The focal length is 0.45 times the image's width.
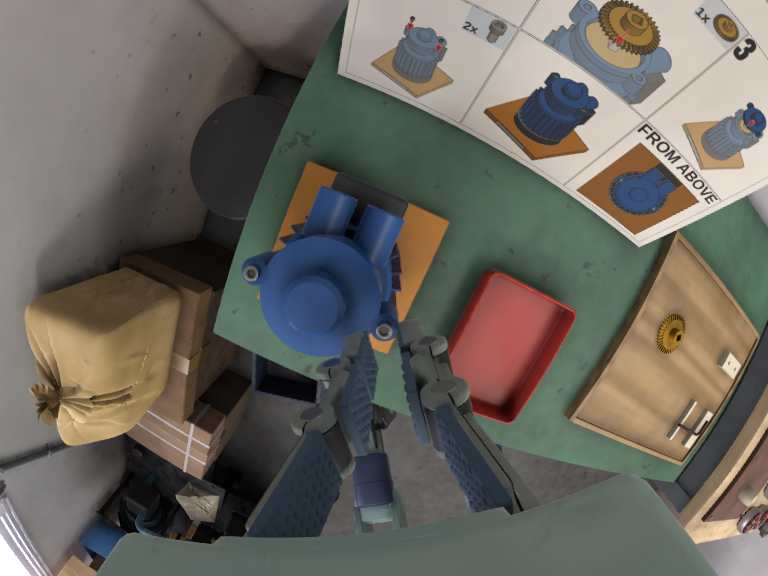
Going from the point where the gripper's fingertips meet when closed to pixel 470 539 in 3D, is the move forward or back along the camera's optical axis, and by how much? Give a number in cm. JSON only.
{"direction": "back", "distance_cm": 13.1}

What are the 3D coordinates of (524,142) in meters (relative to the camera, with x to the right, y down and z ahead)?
(0.144, -0.149, 0.312)

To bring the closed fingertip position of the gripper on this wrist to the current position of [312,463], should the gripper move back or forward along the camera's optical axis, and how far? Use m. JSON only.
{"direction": "back", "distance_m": 0.076}

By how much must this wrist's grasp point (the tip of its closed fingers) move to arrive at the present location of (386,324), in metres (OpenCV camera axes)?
(0.000, -0.015, 0.037)

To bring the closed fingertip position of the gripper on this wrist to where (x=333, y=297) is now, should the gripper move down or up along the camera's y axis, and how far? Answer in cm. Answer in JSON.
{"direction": "up", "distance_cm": 3.1}

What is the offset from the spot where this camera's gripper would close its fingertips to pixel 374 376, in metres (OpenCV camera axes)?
(-0.006, 0.009, 0.007)

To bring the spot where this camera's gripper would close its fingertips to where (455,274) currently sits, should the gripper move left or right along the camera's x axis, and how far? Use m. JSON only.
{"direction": "right", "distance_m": 0.078}

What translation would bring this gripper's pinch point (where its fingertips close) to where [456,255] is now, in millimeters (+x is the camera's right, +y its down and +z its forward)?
(78, -72, 204)

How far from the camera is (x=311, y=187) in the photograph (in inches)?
13.35

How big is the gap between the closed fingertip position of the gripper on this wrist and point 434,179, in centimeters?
24.6

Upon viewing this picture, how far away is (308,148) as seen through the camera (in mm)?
346

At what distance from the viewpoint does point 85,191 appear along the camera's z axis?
1.713 feet

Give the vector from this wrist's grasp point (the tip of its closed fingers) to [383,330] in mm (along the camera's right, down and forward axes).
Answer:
(-2, -11, 41)

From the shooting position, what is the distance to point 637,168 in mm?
263

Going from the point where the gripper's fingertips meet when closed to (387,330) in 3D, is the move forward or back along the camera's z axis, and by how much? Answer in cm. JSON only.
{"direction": "forward", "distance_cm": 4.1}

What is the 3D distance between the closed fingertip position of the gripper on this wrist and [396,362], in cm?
24.1

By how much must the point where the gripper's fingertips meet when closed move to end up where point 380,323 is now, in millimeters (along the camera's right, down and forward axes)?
(-4, -15, 39)
